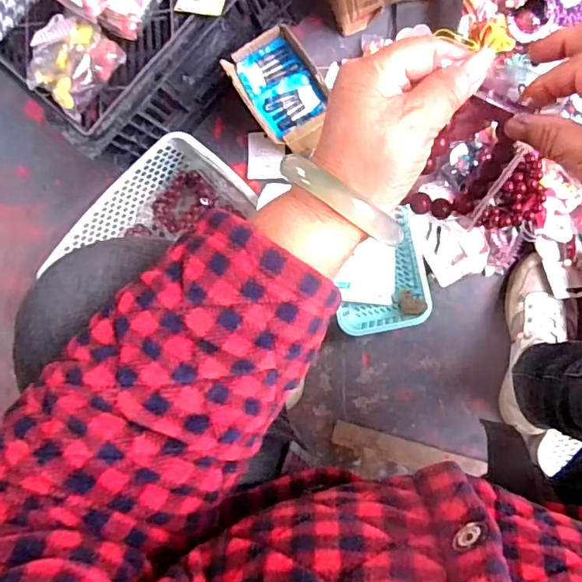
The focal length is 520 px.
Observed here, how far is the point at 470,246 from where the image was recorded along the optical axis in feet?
2.257

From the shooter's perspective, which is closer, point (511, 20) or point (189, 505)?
point (189, 505)

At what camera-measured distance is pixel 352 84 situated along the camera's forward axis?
0.243m

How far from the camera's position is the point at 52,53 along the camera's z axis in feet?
1.964

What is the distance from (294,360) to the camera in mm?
274

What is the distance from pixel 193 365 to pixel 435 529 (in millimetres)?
134

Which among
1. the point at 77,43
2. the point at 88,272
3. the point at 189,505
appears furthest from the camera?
the point at 77,43

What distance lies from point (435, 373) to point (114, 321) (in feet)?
1.876

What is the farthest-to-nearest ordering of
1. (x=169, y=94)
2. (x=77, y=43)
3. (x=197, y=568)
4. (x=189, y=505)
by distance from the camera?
(x=169, y=94) > (x=77, y=43) > (x=189, y=505) > (x=197, y=568)

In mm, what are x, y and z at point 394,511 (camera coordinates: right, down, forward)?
(51, 101, 252)

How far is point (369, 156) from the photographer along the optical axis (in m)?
0.237

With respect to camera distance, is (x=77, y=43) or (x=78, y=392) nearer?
(x=78, y=392)

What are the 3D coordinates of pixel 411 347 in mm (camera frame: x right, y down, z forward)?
(180, 76, 749)

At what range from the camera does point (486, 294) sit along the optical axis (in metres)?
0.723

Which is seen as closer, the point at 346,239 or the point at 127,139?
the point at 346,239

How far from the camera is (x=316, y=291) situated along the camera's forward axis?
0.836ft

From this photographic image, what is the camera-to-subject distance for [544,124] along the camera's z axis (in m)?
0.237

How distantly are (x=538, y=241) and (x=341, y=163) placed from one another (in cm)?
53.3

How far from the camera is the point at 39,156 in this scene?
33.83 inches

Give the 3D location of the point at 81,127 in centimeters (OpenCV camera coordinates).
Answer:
(-24.3, -20.0, 63.1)

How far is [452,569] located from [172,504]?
13.4cm

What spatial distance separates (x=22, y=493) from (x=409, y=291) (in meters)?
0.563

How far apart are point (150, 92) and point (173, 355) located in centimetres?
47.6
